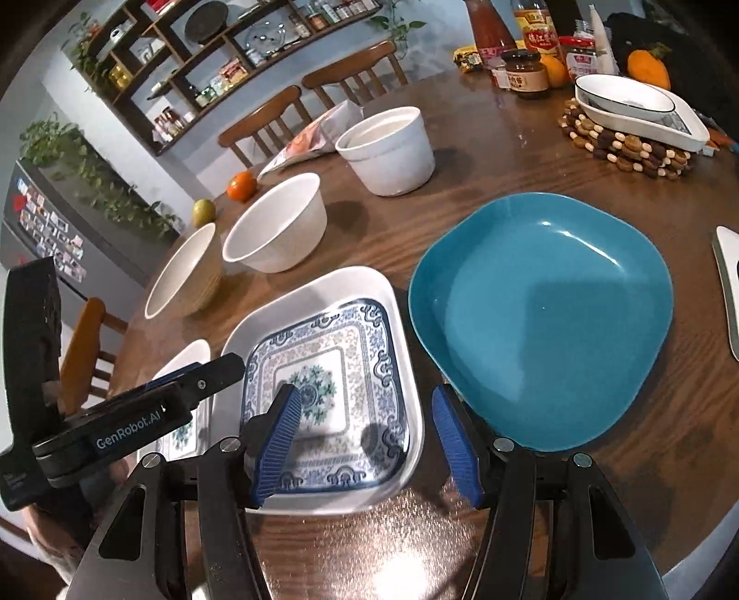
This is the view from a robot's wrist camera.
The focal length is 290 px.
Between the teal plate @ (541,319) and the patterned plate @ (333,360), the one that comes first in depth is the teal plate.
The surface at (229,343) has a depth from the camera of 20.3 cm.
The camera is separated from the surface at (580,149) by 17.1 cm.
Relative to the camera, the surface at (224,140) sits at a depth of 97.3 cm.
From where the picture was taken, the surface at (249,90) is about 94.6 cm away.
